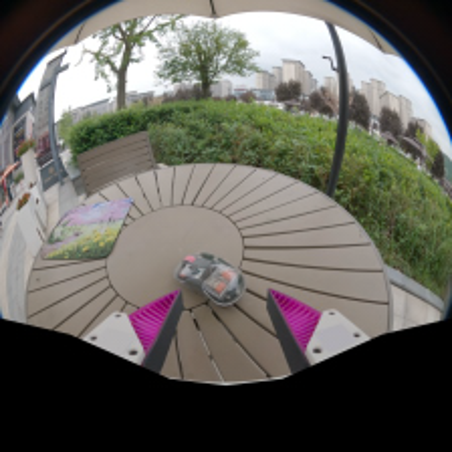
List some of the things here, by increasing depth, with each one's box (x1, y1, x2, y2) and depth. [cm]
- clear plastic container: [176, 252, 246, 307], 21.2 cm
- colorful floral placemat: [40, 198, 133, 260], 32.1 cm
- brown slatted chair: [77, 131, 157, 196], 83.8 cm

